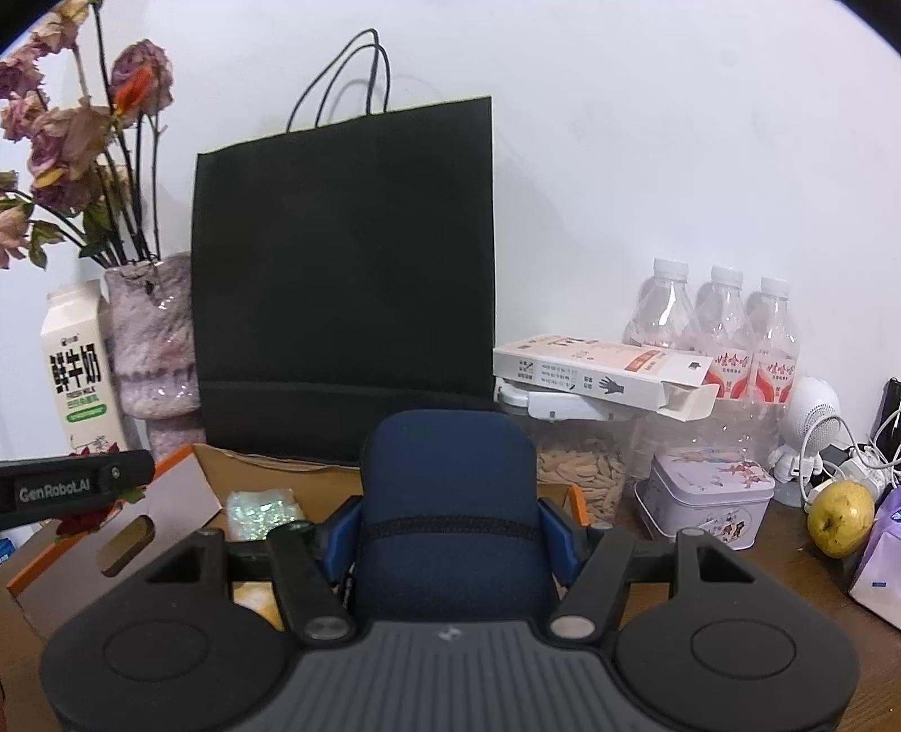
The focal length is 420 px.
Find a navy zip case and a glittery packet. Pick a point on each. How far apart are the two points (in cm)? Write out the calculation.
Navy zip case: pixel (447, 500), depth ≈ 12.4 cm
Glittery packet: pixel (262, 507), depth ≈ 27.2 cm
Offset in the image plane ≈ 14.1 cm
Depth offset = 27.2 - 12.4 = 14.8 cm
Distance = √(offset in the image plane² + depth offset²) = √(14.1² + 14.8²) = 20.4 cm
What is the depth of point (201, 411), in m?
0.350
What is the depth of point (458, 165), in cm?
22.9
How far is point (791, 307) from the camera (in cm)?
33.1
